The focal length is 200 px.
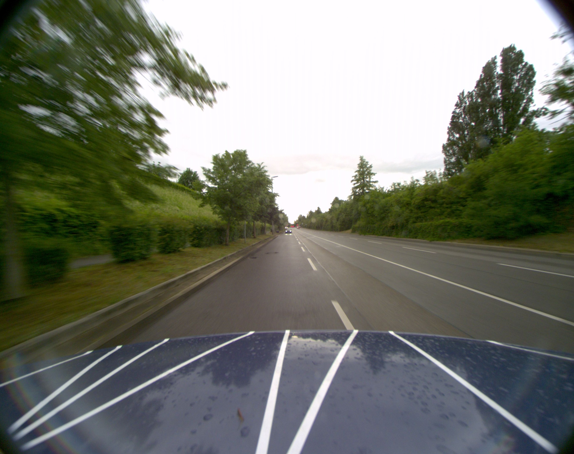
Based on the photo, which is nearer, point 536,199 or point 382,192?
point 536,199

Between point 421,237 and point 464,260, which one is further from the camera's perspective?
point 421,237

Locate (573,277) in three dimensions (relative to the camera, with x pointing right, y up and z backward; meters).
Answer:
(8.40, -1.42, -5.95)

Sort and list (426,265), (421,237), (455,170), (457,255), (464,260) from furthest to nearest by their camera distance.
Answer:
(455,170) > (421,237) > (457,255) > (464,260) > (426,265)

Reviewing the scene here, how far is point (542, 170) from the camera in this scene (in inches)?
449

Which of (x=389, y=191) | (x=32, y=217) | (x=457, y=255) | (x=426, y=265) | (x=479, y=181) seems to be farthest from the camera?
(x=389, y=191)

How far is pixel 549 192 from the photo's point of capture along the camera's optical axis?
1052 cm

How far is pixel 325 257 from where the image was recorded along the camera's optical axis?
36.2 feet

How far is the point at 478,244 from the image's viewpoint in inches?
500

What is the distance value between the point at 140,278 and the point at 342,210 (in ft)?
159

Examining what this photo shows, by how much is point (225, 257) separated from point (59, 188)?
7323mm

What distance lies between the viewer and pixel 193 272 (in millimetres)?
6426

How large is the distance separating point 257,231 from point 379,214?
16.8 metres

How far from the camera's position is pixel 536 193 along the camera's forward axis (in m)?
10.9

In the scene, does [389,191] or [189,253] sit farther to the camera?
[389,191]

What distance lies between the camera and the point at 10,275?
279 cm

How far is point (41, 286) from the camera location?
12.8 feet

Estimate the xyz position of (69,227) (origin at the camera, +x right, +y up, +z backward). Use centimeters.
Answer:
(-799, 5, -735)

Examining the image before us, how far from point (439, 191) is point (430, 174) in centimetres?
546

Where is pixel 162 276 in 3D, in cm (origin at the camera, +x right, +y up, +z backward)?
(-351, -131, -563)

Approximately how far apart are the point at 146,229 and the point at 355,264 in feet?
26.1

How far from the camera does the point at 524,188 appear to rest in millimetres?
10557

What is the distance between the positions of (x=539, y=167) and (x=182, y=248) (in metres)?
19.7
